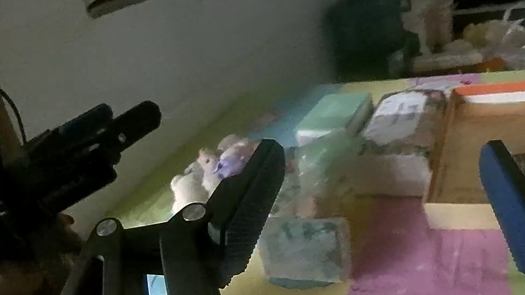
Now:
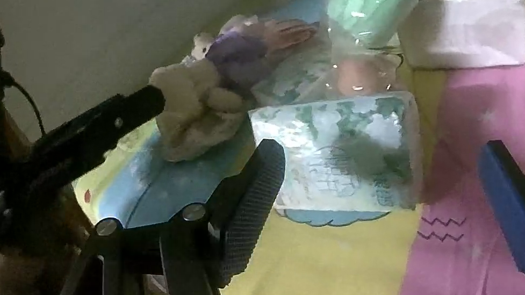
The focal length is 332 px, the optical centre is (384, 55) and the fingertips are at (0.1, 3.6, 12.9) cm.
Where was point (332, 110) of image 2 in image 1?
[298, 225]
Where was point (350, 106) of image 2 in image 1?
[309, 224]
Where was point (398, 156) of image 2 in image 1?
[335, 254]
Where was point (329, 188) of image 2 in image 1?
[297, 266]
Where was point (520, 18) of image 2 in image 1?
[424, 171]
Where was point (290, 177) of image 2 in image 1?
[274, 258]
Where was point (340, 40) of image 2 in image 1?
[305, 182]
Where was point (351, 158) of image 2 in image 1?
[308, 252]
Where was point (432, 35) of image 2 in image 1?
[368, 177]
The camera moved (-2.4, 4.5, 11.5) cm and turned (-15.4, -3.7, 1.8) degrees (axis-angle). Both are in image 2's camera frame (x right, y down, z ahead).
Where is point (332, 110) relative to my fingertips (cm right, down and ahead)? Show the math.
In image 1: (298, 225)
Lens distortion: too large to triangulate
Depth by eye ≈ 13.7 cm
Right of the camera = (x - centre x) · depth / focal length = (332 - 384) · 13.7 / 332 = -2.1 cm
Down from the camera = (y - centre y) · depth / focal length = (110 - 55) · 13.7 / 332 = 2.3 cm
Offset = (right, down, depth) - fingertips = (-2.1, 2.3, 13.7) - (0.1, 3.6, 12.9) = (-2.2, -1.3, 0.8) cm
If I closed now, would that point be between the fingertips? maybe
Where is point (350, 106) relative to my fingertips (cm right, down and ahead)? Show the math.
In image 1: (309, 224)
Lens distortion: too large to triangulate
Depth by eye ≈ 13.6 cm
Right of the camera = (x - centre x) · depth / focal length = (350 - 384) · 13.6 / 332 = -1.4 cm
Down from the camera = (y - centre y) · depth / focal length = (106 - 55) · 13.6 / 332 = 2.1 cm
Offset = (right, down, depth) - fingertips = (-1.4, 2.1, 13.6) - (0.1, 3.6, 12.9) = (-1.5, -1.5, 0.7) cm
If I closed now, would that point be between the fingertips? maybe
